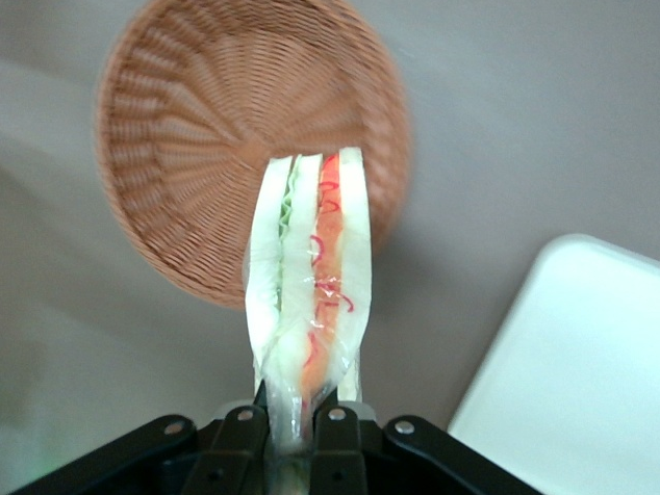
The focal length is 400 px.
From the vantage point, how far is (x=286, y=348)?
137 millimetres

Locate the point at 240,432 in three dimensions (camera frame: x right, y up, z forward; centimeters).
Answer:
(-2.4, -4.9, 10.7)

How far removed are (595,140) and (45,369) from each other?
67.7 cm

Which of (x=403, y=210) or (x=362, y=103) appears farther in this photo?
(x=403, y=210)

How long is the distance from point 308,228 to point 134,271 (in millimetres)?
373

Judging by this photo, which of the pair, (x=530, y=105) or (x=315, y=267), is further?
(x=530, y=105)

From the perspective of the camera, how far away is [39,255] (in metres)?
0.489

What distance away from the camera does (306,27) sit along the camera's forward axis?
0.346 m

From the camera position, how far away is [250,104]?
38.8 cm

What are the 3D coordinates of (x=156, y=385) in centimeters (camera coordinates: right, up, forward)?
(-21.4, -17.0, 49.6)

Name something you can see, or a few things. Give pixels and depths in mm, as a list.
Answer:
- wrapped wedge [310, 284]: 150 mm
- tray [582, 393]: 392 mm

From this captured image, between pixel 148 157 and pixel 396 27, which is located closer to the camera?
pixel 396 27

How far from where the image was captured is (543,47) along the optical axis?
0.339m

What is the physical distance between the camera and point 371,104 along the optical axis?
13.62 inches

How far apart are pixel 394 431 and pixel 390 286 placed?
307 millimetres

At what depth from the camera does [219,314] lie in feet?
1.499

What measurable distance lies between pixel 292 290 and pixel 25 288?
51.0 cm

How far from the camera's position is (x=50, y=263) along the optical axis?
488 mm
